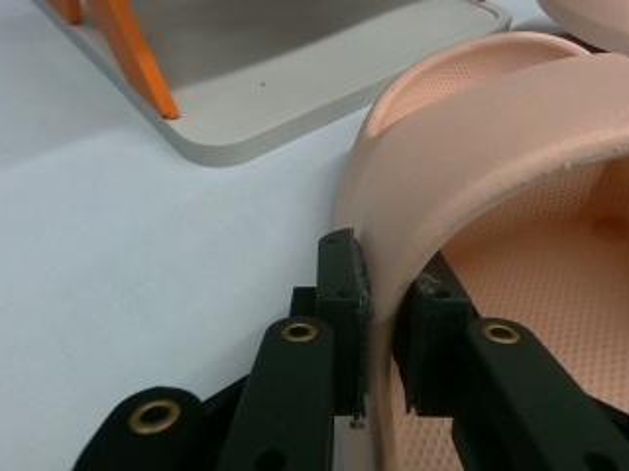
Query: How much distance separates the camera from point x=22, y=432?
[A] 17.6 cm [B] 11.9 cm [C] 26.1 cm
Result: [B] 11.9 cm
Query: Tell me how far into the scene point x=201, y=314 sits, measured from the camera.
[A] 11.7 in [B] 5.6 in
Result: [B] 5.6 in
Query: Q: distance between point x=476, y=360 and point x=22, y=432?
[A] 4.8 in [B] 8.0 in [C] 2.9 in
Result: [A] 4.8 in
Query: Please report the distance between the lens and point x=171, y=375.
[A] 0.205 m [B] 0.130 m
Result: [B] 0.130 m
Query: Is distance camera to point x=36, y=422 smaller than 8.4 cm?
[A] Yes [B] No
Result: [B] No
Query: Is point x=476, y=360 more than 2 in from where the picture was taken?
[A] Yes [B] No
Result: [A] Yes
